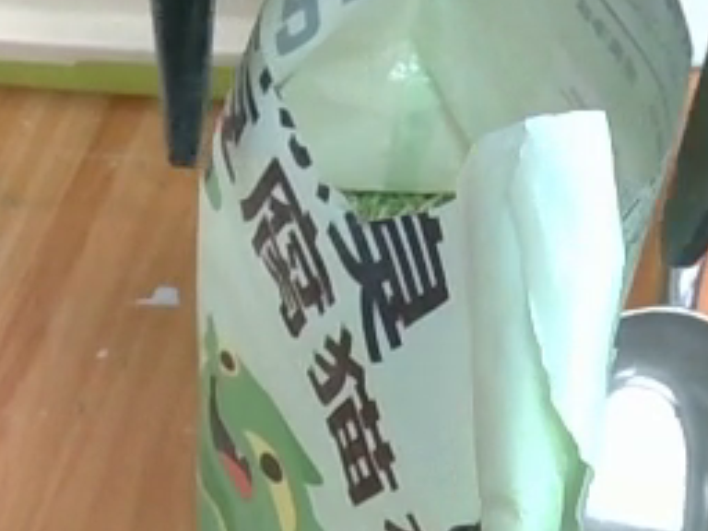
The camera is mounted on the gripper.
Depth reading at the spot at pixel (358, 225)?
17 cm

From the viewpoint of this shot, is the spot at pixel (34, 349) under 30 cm away? Write 1 for yes and 0 for no.
0

camera to the spot at pixel (222, 297) distance pls
21 cm

